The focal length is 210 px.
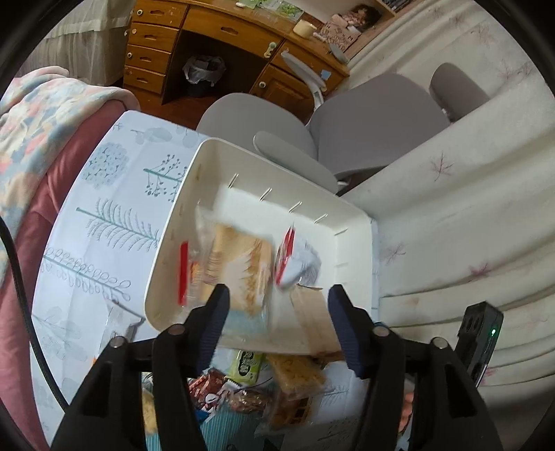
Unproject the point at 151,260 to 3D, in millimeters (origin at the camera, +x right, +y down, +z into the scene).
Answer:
(-169, 34, 254)

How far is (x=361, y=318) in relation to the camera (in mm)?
84

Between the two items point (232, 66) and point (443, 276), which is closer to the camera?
point (443, 276)

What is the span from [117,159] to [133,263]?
0.565 feet

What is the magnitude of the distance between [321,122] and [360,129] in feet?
0.749

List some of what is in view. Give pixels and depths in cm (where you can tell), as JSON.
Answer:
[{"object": "floral quilt", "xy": [38, 118]}, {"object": "patterned tablecloth", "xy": [104, 215], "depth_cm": 23.0}, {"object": "cream sofa cover", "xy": [468, 208]}, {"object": "grey swivel chair", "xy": [364, 132], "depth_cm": 54.2}, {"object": "wooden desk", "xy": [224, 38]}]

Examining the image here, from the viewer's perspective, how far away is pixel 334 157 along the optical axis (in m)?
0.604

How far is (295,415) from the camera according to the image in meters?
0.236

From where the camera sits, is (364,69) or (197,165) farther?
(364,69)

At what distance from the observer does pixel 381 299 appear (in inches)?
17.87

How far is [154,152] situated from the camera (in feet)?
0.962

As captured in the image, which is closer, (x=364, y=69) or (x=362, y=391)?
(x=362, y=391)

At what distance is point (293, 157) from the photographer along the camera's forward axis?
0.414 m

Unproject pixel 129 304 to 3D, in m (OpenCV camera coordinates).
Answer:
(-0.192, 0.089, 0.221)

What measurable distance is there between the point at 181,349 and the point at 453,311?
42.6 cm

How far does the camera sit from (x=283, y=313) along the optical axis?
0.968 ft

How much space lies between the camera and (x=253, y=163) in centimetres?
29.3

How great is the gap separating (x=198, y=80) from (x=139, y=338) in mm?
1398
